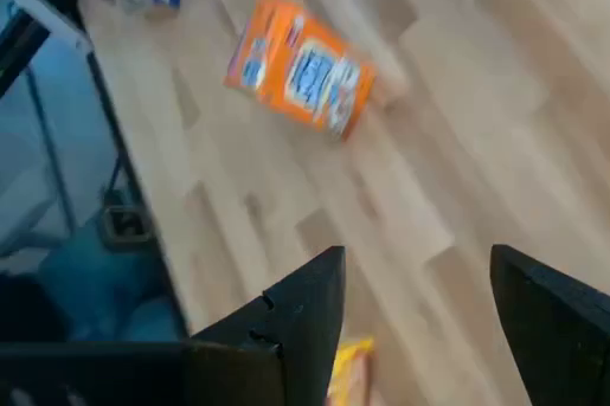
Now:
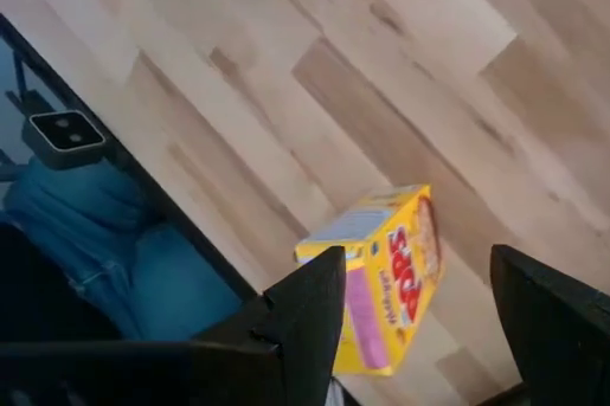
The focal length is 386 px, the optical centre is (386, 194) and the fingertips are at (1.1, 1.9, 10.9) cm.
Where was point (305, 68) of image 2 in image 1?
[305, 225]
